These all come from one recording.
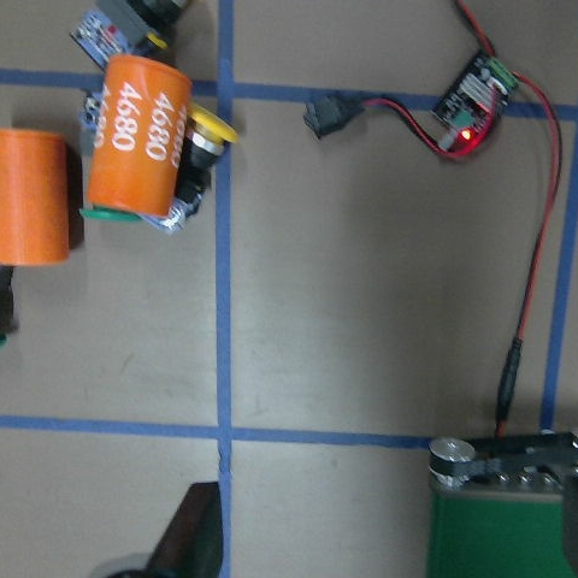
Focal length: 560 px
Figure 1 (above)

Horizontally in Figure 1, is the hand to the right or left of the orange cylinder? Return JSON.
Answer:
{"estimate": "right"}
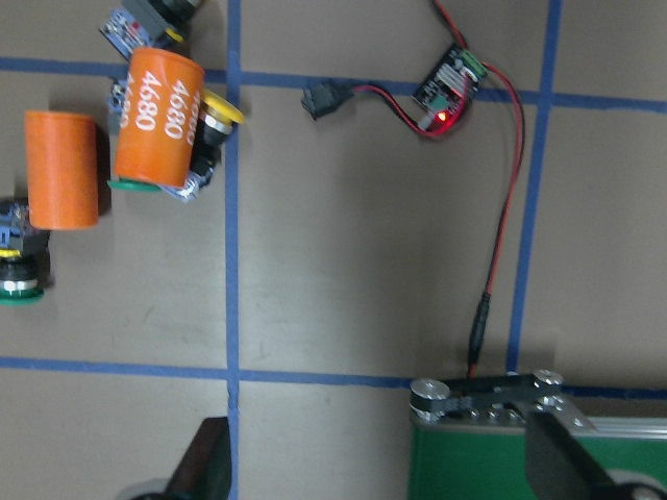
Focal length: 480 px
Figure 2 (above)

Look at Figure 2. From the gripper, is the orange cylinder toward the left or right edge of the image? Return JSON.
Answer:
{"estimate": "left"}
